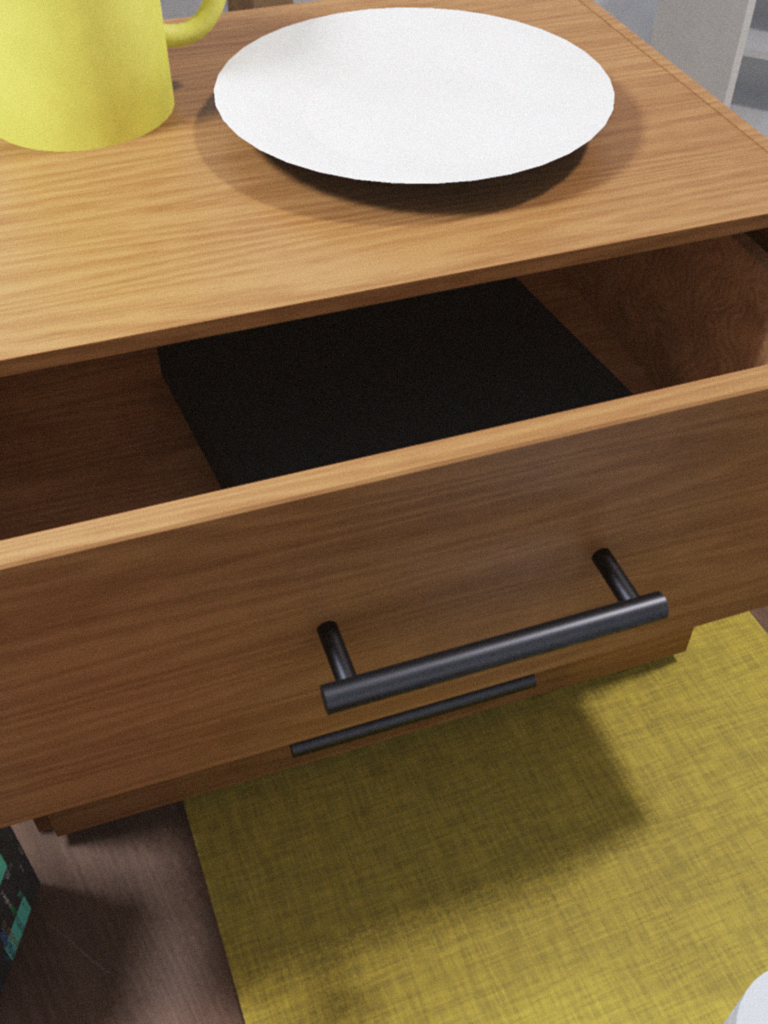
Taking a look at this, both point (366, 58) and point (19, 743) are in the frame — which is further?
point (366, 58)

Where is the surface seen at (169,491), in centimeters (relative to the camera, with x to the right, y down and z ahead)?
(-10.9, -1.0, 53.4)

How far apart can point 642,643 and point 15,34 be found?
1.506 feet

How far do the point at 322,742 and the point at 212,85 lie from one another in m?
0.333

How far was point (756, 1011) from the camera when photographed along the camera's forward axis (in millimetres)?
411

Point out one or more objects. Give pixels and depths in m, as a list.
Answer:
- plate (414, 95): 0.507 m

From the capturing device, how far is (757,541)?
0.443 meters

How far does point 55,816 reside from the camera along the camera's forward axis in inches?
21.76

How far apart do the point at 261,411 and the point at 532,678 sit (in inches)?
7.79

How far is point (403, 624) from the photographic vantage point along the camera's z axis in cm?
40.1

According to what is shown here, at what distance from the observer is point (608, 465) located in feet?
1.230

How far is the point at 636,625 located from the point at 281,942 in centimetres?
27.4

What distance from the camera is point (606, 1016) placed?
512mm

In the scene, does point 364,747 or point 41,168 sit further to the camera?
point 364,747

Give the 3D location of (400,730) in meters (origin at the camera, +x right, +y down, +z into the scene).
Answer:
(0.010, 0.127, 0.608)

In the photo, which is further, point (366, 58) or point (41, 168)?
point (366, 58)

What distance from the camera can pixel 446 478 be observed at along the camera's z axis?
0.351m

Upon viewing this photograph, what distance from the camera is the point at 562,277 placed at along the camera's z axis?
0.671 metres
